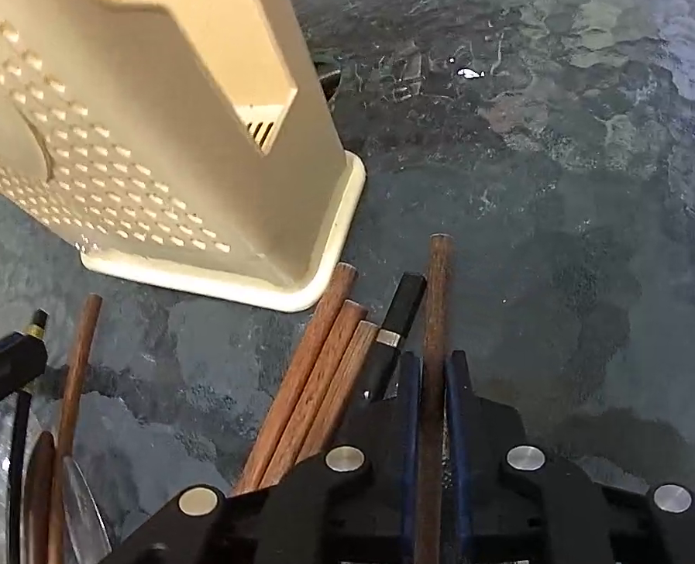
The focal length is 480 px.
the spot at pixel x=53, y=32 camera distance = 5.8 centimeters
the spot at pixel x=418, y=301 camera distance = 14.4 centimeters
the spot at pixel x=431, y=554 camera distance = 11.0 centimeters
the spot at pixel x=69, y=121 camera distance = 8.3 centimeters
